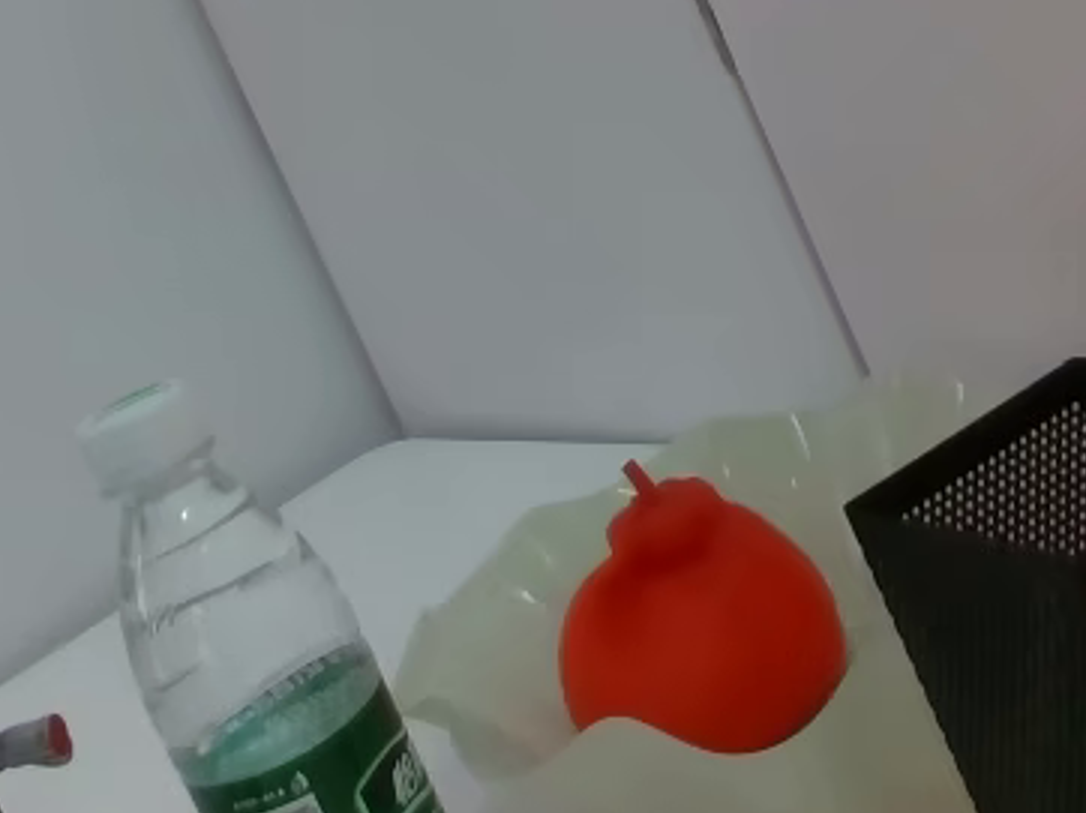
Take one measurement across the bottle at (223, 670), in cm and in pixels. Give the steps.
Real span ≈ 6.0 cm
Edges: (144, 707), (351, 611)
Apparent span = sqrt((351 - 144)^2 + (707 - 611)^2) = 228 px
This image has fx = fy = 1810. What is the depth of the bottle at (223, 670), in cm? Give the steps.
Distance from the camera = focal length * real span / apparent span = 1810 * 6.0 / 228 = 47.6 cm
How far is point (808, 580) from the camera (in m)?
0.546
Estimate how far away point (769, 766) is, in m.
0.474
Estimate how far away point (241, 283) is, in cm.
102.4
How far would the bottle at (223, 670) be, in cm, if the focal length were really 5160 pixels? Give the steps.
Distance from the camera = focal length * real span / apparent span = 5160 * 6.0 / 228 = 135.8 cm
